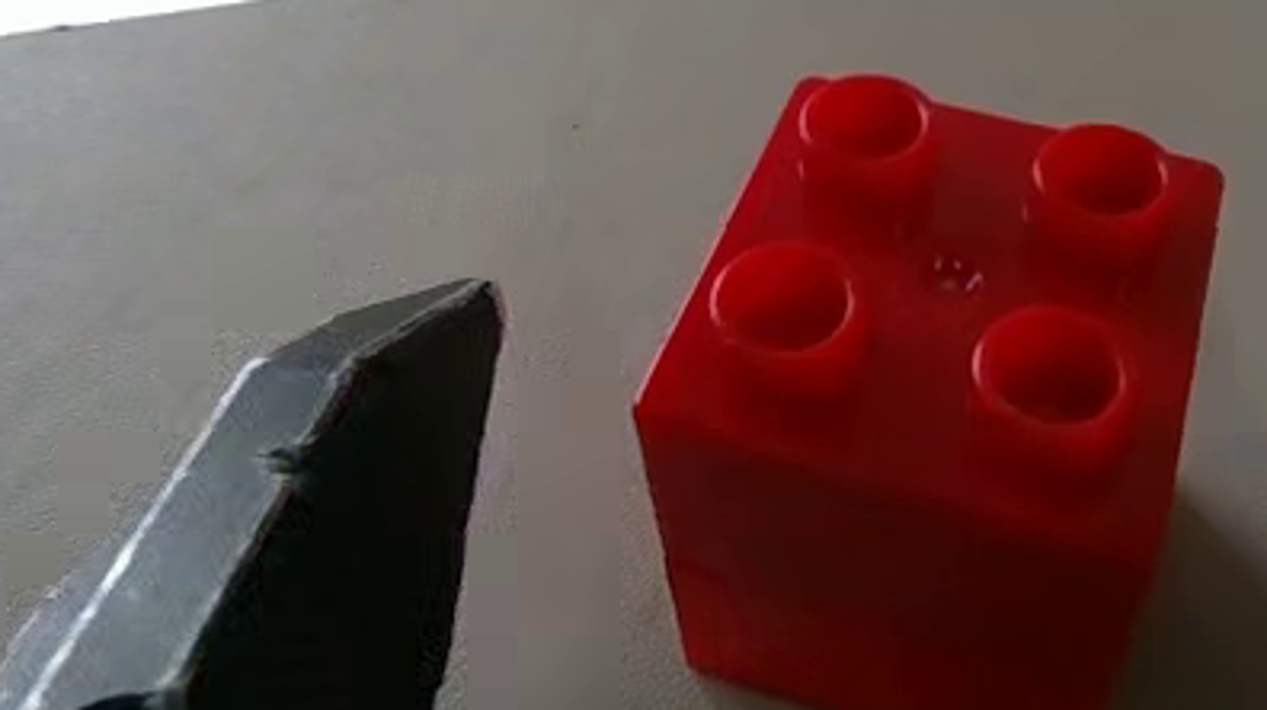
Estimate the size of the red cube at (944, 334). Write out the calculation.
True size ≈ 4.9 cm
Opposite edges: (822, 707), (1015, 121)
Size in the image = sqrt((1015 - 822)^2 + (707 - 121)^2) = 617 px
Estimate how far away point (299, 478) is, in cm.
6.6
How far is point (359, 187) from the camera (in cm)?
14.5
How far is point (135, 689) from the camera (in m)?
0.056
